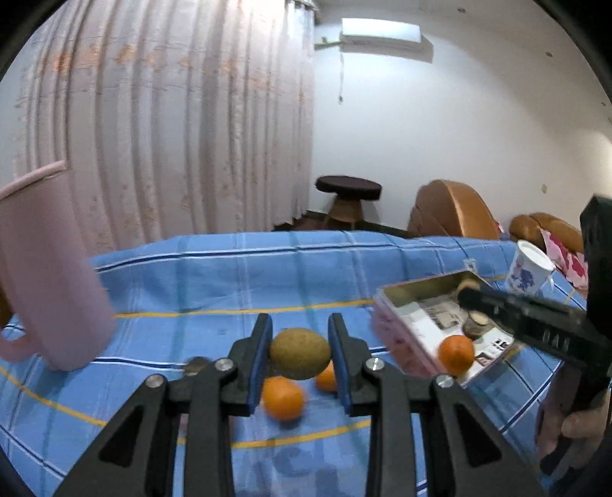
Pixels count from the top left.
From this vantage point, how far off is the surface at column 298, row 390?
roughly 0.166 m
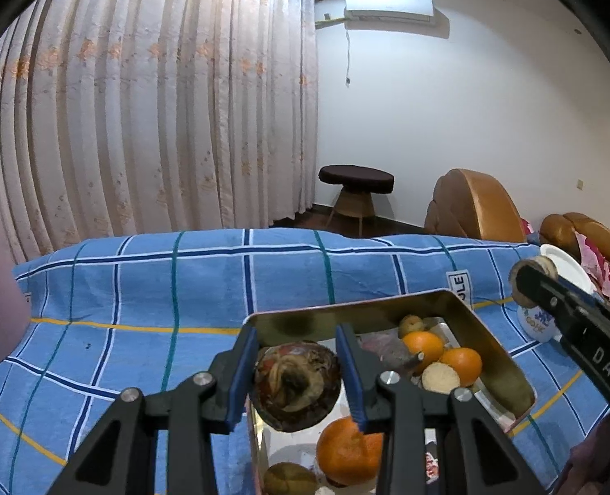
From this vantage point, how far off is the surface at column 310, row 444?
roughly 0.129 m
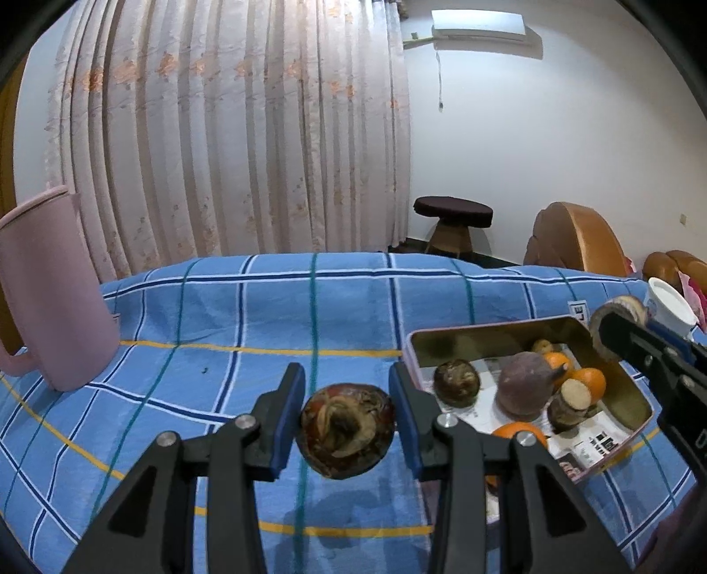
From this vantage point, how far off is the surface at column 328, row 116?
roughly 1.231 m
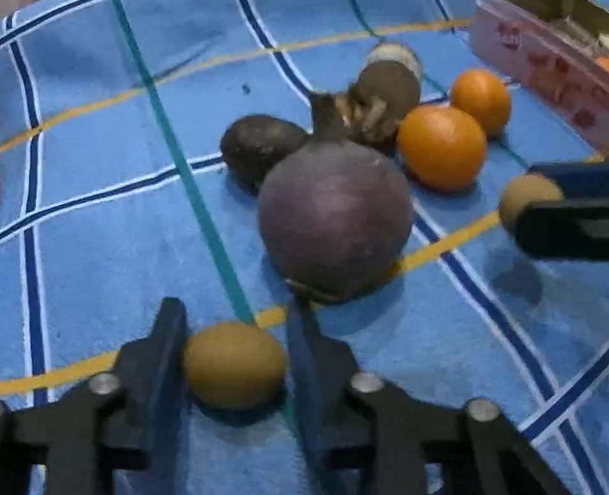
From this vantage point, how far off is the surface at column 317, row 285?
roughly 0.119 m
